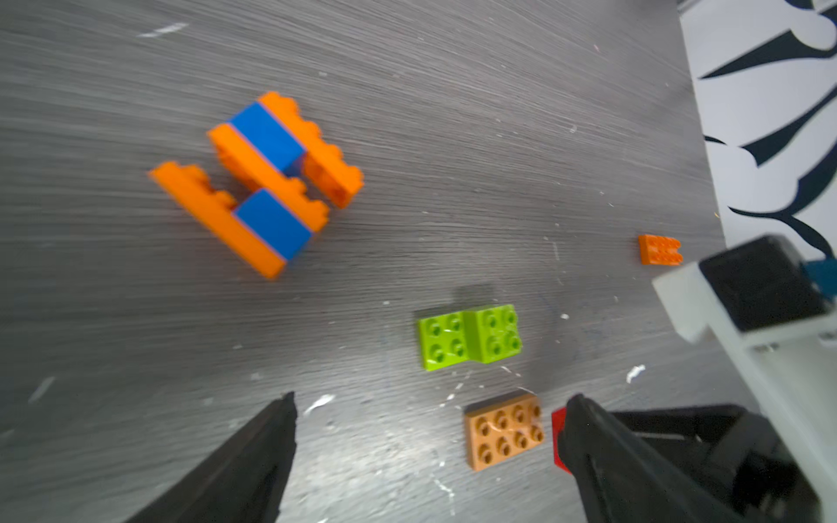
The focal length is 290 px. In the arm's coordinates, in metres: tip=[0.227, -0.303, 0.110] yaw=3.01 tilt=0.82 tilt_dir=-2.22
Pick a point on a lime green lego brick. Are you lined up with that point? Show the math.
Lime green lego brick: at (492, 336)
Spot straight below the gripper: (350, 374)
Offset right in the picture: about 0.085 m
Offset up in the picture: about 0.019 m
Picture right, in the arm's axes = (cos(yaw), sin(yaw)) = (cos(3.01), sin(3.01)) = (-0.991, 0.131)
Picture up, in the arm's axes = (-sin(yaw), cos(yaw)) = (-0.131, -0.991)
Move = offset right * picture right + offset up * picture up = 0.085 * (-0.991, 0.131) + 0.019 * (-0.131, -0.991) = (-0.087, -0.008) m
Goal = tip + move = (0.227, -0.303) + (-0.087, -0.008) = (0.140, -0.311) m
Length of the move = sqrt((-0.087)^2 + (-0.008)^2) = 0.087 m
Lined up (within 0.02 m)? 0.087 >= 0.02, so no
